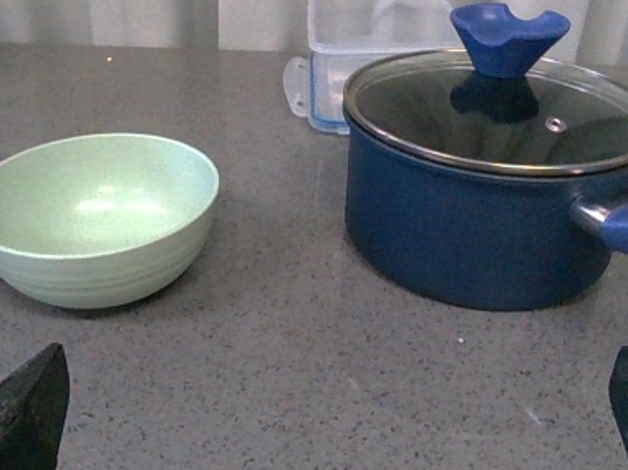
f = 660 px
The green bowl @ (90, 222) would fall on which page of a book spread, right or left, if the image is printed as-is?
left

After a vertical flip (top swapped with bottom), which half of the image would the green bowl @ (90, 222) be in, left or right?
left

